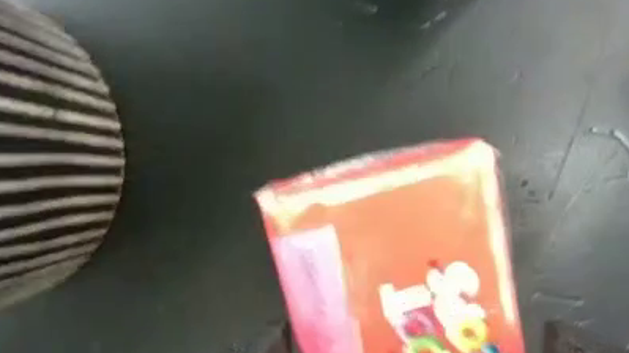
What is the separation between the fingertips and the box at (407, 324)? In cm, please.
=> around 0.4 cm
